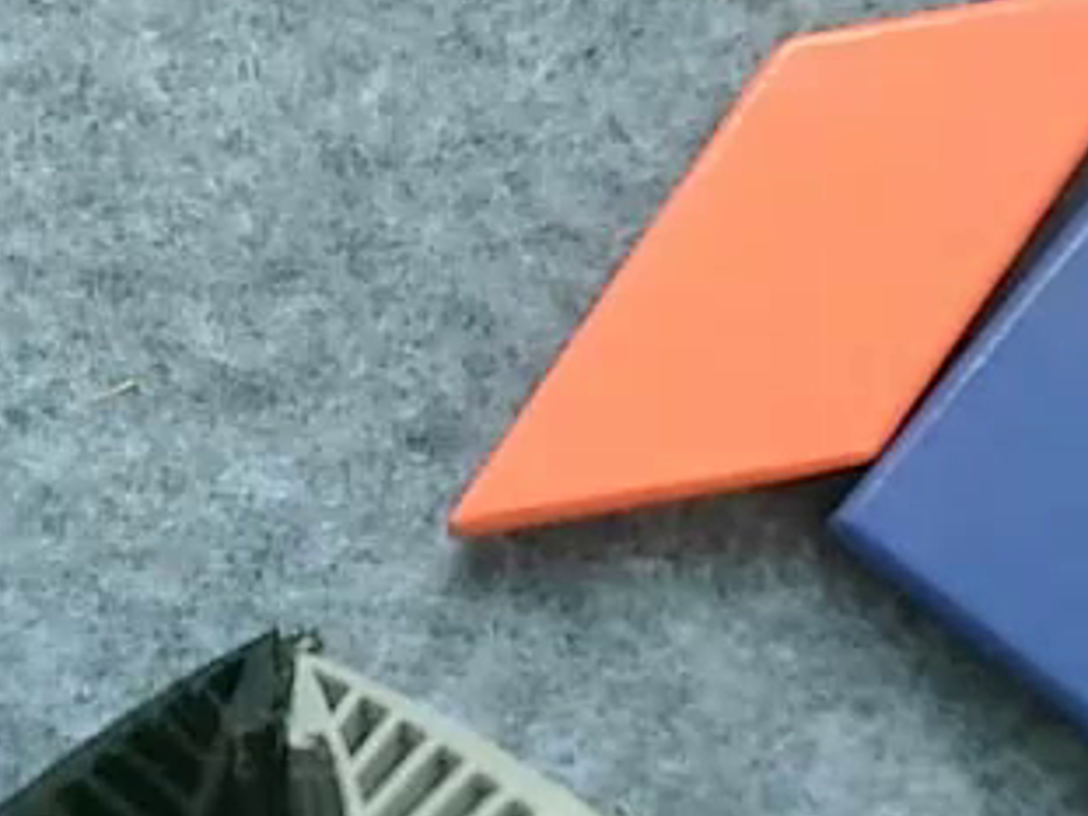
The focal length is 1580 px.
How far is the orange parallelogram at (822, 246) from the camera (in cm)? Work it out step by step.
Physical size ≈ 2.5 cm
Endpoints: (697, 159), (956, 339)
Size in pixels = √((956 − 697)² + (339 − 159)²) = 315 px
Distance = focal length × physical size ÷ size in pixels = 1580 × 2.5 ÷ 315 = 12.5 cm
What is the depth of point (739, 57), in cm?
13.7
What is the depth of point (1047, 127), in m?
0.124
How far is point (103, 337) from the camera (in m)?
0.141
